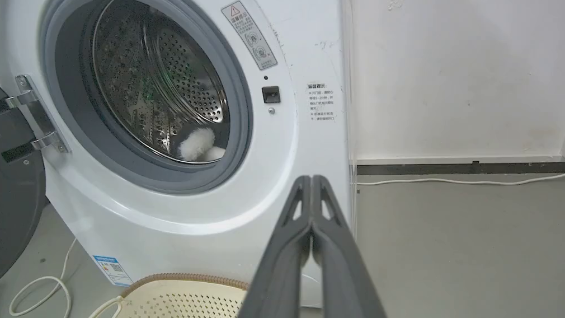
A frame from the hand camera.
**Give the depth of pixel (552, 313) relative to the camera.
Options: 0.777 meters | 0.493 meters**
0.493 meters

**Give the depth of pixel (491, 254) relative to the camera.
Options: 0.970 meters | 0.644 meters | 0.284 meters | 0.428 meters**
0.644 meters

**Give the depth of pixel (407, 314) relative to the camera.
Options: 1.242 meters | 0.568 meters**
0.568 meters

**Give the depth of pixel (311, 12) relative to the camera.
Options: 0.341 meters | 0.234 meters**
0.341 meters

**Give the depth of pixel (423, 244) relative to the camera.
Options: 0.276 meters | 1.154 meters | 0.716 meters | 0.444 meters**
0.716 meters

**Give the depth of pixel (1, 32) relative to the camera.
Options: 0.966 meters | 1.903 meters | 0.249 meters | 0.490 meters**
0.490 meters

